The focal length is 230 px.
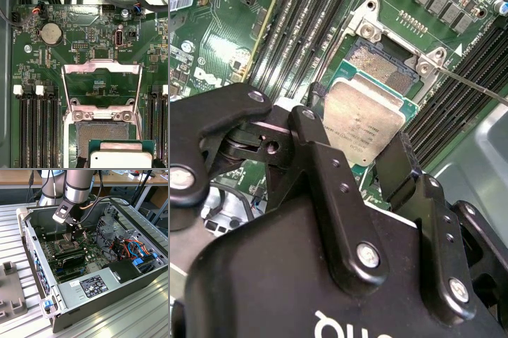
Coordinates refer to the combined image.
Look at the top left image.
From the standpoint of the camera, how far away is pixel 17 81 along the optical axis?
23.3cm

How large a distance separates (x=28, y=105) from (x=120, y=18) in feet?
0.413

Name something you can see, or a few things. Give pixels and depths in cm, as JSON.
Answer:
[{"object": "open socket", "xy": [100, 133], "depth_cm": 21.8}]

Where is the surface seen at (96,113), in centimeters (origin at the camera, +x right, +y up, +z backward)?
(1.3, -2.8, -21.7)

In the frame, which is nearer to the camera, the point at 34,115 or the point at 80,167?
the point at 80,167

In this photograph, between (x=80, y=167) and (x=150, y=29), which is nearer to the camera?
(x=80, y=167)

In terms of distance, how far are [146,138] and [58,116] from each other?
0.293 ft

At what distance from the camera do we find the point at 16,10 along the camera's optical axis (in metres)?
0.231

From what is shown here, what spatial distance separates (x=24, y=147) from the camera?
226 mm

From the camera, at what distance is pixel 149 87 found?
0.219 m

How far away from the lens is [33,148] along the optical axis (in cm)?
22.7

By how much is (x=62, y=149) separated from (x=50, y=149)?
1.2 cm

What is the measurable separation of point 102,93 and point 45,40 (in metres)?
0.077

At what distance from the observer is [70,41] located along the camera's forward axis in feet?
0.746

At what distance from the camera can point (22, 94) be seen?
220 mm

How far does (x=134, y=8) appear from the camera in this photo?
0.201 meters

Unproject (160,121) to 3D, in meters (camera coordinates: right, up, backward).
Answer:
(0.075, -0.036, -0.215)
